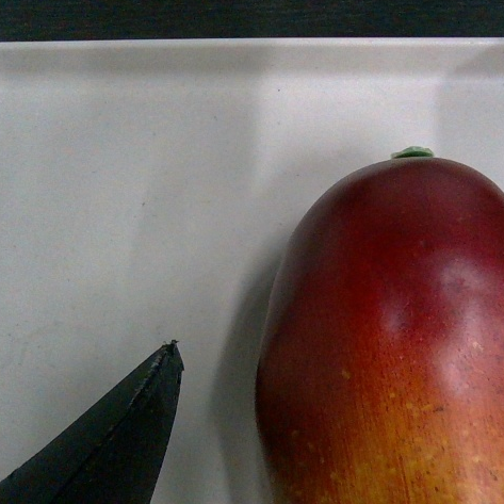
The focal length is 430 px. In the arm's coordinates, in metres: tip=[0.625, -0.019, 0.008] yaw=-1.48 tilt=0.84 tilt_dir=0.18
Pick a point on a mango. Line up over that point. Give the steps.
Mango: at (427, 345)
Where the gripper would land: (351, 354)
Offset right in the picture ≈ 0.013 m
Offset up in the picture ≈ -0.002 m
Picture right, in the arm's axes = (cos(yaw), sin(yaw)) = (cos(-1.48), sin(-1.48)) = (0.091, -0.996)
Picture up, in the arm's axes = (-sin(yaw), cos(yaw)) = (0.996, 0.091)
Move = offset right * picture right + offset up * picture up = 0.013 * (0.091, -0.996) + (-0.002) * (0.996, 0.091) = (-0.001, -0.013) m
New position = tip + move = (0.625, -0.019) + (-0.001, -0.013) = (0.624, -0.032) m
Distance to move = sqrt((-0.001)^2 + (-0.013)^2) = 0.013 m
Lined up before moving (within 0.02 m)? 0.013 < 0.02, so yes
